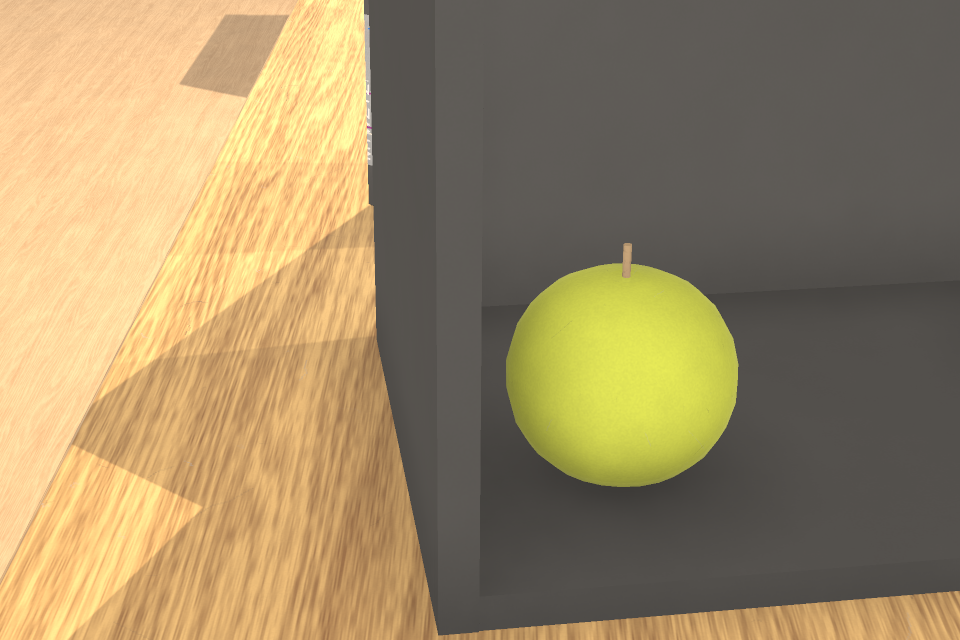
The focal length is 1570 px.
(1) Figure out whether the spot at pixel [682, 351] or the spot at pixel [275, 281] is nearer the camera.
(A) the spot at pixel [682, 351] (B) the spot at pixel [275, 281]
Solution: A
(2) Figure out whether the spot at pixel [11, 432] or the spot at pixel [725, 311] is nearer the camera.
(A) the spot at pixel [725, 311] (B) the spot at pixel [11, 432]
Solution: A
(3) Figure out whether the spot at pixel [858, 167] or the spot at pixel [173, 564] is nearer the camera.
(A) the spot at pixel [173, 564] (B) the spot at pixel [858, 167]
Solution: A
(4) distance from the spot at pixel [53, 36] to the spot at pixel [11, 432]?
(A) 188.5 cm (B) 40.9 cm (C) 113.3 cm (D) 68.1 cm
Solution: A
(5) What is the distance between the camera and the spot at pixel [53, 36]?
(A) 691.3 cm (B) 352.4 cm (C) 1356.2 cm (D) 179.6 cm
Solution: B
(6) Report the point-to-point distance between the spot at pixel [725, 311] and the spot at pixel [173, 564].
(A) 36.7 cm (B) 24.3 cm
Solution: B
